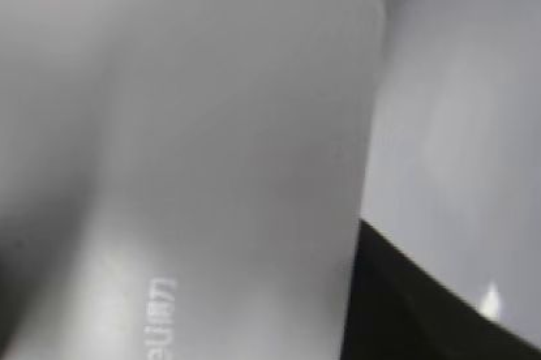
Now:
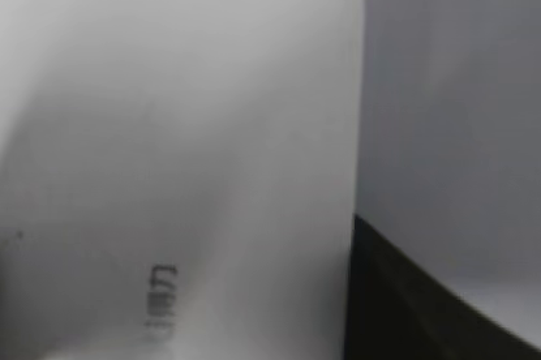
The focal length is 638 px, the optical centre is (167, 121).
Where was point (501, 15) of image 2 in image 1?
out of view
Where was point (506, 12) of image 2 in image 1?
out of view
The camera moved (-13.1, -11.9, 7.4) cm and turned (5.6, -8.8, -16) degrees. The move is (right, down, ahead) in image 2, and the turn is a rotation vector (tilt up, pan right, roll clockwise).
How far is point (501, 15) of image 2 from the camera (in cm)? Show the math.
Same point in image 1: out of view, so can't triangulate
Estimated depth: about 10.9 cm
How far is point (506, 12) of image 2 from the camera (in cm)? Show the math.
Same point in image 1: out of view, so can't triangulate
Estimated depth: about 10.9 cm
